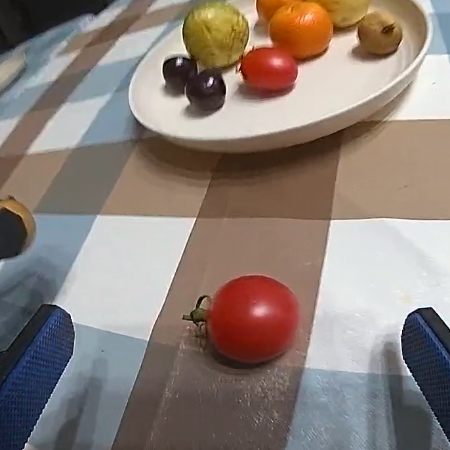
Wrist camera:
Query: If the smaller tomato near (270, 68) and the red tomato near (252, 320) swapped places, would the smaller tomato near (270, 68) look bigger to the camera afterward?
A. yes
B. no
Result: A
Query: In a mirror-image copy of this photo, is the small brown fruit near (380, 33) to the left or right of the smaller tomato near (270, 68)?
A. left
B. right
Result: A
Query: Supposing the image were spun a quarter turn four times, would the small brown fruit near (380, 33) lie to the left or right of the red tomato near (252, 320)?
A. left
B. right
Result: B
